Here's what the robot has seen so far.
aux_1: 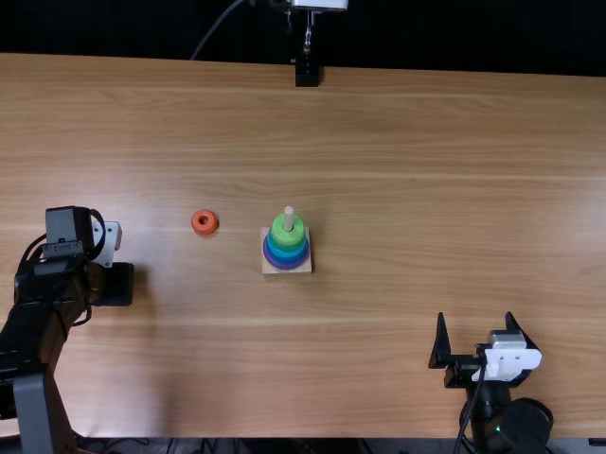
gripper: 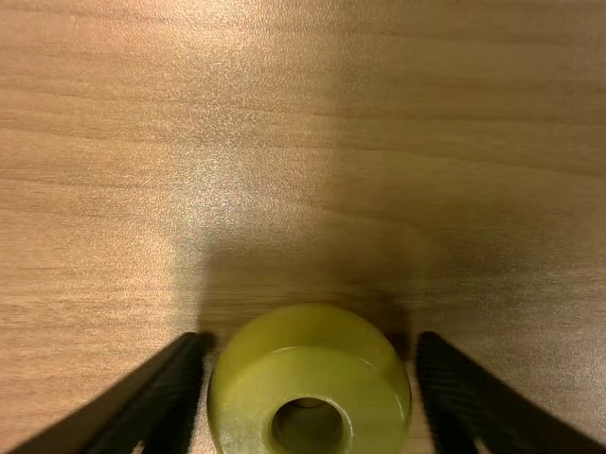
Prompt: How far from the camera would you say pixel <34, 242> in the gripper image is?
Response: 3.7 inches

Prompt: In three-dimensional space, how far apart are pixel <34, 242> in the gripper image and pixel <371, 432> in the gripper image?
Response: 3.7 inches

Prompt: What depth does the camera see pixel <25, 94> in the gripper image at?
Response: 3.3 inches

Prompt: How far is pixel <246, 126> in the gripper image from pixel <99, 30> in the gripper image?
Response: 1.5 inches

